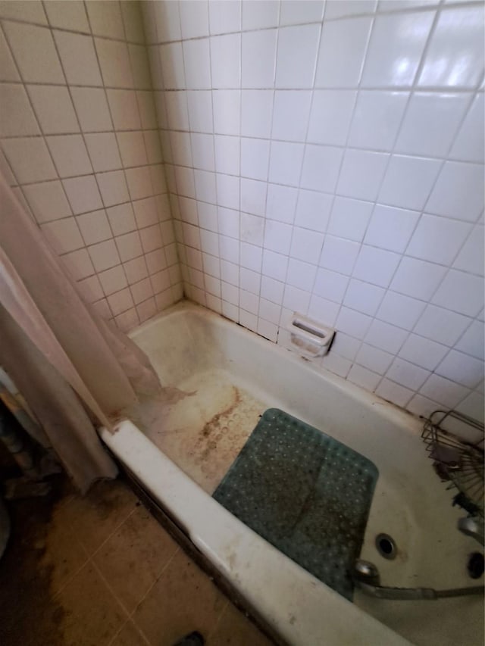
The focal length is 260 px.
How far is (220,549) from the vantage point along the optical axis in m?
0.61

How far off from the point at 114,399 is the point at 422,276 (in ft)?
3.78

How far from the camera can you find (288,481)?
42.3 inches

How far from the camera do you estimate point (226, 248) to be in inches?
44.7

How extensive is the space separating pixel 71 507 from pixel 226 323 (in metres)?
1.03

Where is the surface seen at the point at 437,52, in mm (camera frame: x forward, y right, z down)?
(519, 390, -541)

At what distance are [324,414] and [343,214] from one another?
2.77 feet

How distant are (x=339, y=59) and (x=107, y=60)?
0.71 metres

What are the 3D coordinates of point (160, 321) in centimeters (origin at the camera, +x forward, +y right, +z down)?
(133, -42, -1)

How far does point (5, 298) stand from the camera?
0.61 meters

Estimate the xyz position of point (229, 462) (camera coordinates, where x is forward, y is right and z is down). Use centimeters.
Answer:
(114, -5, 61)

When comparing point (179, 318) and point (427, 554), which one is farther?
point (179, 318)

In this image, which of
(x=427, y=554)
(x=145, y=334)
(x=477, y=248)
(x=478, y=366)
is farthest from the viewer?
(x=145, y=334)

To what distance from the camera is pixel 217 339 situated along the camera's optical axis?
1.42 metres

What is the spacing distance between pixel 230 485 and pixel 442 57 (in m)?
1.40

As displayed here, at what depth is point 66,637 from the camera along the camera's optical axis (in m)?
0.83

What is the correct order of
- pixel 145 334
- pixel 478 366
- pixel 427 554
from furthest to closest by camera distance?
pixel 145 334 → pixel 427 554 → pixel 478 366

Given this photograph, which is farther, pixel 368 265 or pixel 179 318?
pixel 179 318

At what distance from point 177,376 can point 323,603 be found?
105cm

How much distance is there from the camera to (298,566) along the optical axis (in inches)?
23.1

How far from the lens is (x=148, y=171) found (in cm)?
106

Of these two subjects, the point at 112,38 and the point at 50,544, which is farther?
the point at 50,544

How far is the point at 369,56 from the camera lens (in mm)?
583
